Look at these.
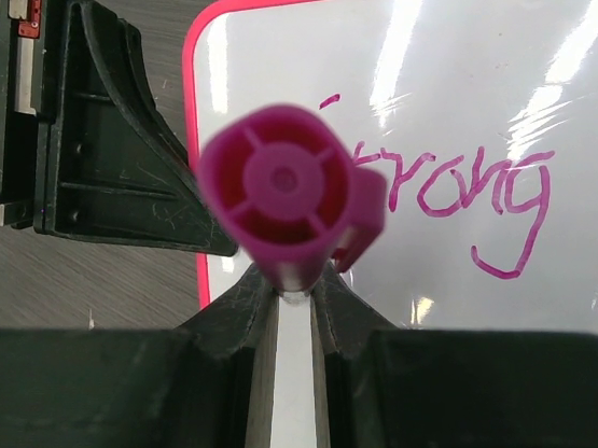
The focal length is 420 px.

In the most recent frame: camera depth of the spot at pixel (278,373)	8.2 in
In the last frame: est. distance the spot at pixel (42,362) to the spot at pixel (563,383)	1.6 in
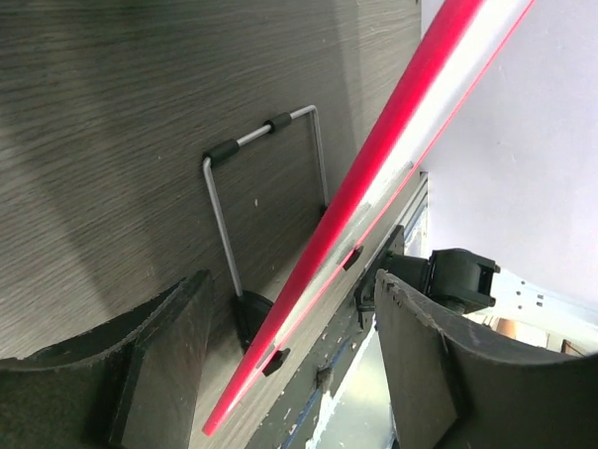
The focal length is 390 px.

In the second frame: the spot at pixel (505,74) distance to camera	25.6 in
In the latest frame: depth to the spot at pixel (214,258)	10.3 in
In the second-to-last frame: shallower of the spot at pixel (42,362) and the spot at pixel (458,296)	the spot at pixel (42,362)
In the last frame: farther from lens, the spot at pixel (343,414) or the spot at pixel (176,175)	the spot at pixel (343,414)
